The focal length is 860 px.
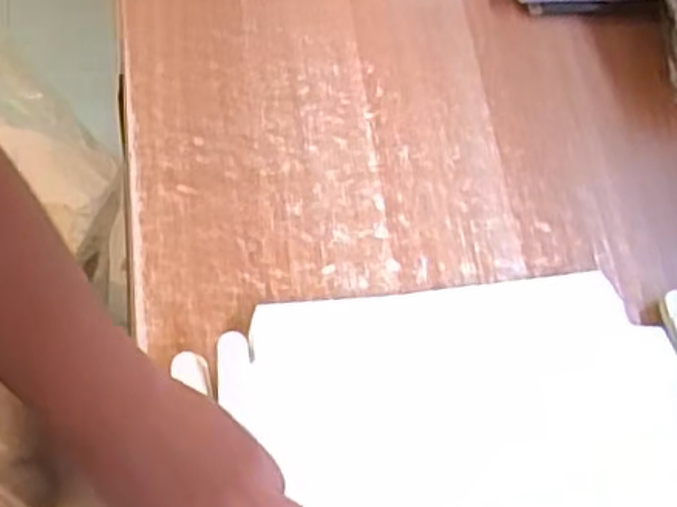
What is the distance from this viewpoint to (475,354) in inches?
21.33

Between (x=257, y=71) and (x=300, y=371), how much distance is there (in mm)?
212

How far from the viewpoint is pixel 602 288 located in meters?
0.564

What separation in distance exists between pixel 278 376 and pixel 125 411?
0.474 ft

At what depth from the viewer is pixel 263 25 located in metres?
0.600

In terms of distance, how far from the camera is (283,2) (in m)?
0.610

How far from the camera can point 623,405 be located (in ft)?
1.799

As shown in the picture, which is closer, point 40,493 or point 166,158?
point 166,158

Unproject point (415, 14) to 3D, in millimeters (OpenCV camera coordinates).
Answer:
(55, -176, 637)

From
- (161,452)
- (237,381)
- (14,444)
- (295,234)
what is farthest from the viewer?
(14,444)

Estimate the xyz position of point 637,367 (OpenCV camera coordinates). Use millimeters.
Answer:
(178, 68, 552)

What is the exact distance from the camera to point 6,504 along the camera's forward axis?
44.24 inches

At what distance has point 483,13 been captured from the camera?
0.646 m

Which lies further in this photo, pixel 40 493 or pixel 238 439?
pixel 40 493

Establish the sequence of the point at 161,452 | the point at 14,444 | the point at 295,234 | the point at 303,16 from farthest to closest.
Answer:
the point at 14,444 → the point at 303,16 → the point at 295,234 → the point at 161,452

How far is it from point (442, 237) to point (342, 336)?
10.0 cm

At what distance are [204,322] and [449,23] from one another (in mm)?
294

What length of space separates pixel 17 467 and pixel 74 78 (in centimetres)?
67.5

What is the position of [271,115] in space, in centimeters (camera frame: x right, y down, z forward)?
(-4.6, -9.3, 57.6)

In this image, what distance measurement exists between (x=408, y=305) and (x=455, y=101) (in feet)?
0.533

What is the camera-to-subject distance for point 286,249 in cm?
54.3

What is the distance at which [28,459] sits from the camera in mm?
1144

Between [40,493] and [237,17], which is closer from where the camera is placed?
[237,17]
